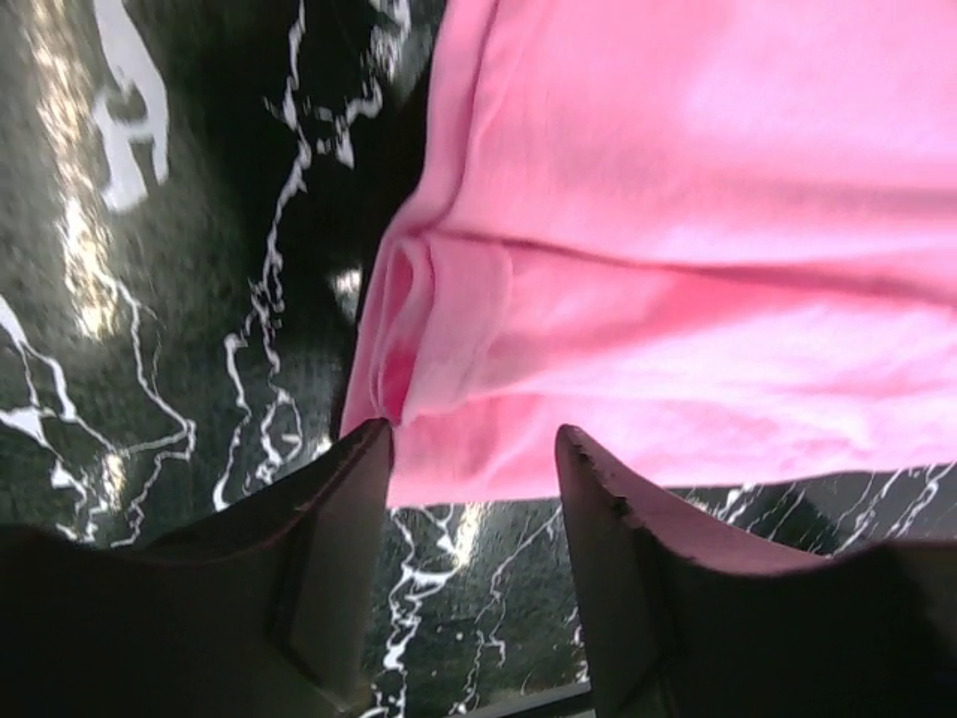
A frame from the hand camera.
[request] Sighting down the gripper, is the pink cloth at column 673, row 240 within 30 mm of that line? (yes/no)
[reply] No
